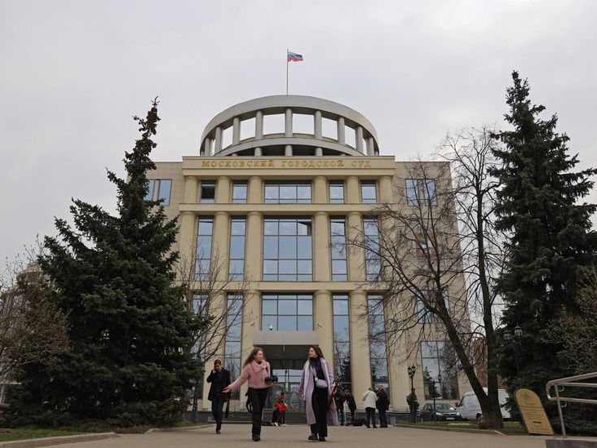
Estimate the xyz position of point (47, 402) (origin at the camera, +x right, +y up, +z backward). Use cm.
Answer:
(-654, -466, -1321)

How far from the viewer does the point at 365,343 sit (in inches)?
1437

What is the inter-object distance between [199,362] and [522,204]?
12.1 meters

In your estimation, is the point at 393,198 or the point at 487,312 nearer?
the point at 487,312

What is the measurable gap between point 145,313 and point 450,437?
8628 mm

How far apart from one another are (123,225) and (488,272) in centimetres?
1271

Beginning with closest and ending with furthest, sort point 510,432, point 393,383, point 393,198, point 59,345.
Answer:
point 59,345 < point 510,432 < point 393,383 < point 393,198

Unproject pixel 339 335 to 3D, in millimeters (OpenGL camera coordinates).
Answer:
(3115, -8435, -37896)

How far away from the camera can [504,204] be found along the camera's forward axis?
58.1 ft

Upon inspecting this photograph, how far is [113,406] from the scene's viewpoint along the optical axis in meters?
13.5

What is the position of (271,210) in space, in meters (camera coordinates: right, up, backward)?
(-2.24, 1.08, -41.35)

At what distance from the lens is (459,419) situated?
1185 inches

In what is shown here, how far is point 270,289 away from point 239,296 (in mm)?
2868

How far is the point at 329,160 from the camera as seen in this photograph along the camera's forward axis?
42902mm

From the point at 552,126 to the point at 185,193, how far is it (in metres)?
30.7

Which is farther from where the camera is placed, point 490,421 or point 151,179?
point 151,179

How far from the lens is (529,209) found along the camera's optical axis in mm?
17290

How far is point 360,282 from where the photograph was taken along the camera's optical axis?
37.2 m

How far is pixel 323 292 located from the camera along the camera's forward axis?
3835 centimetres

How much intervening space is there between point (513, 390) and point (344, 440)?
27.9 ft

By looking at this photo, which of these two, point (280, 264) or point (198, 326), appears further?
point (280, 264)

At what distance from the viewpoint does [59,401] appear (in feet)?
43.4

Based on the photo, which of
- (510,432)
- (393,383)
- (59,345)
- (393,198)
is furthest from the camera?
(393,198)
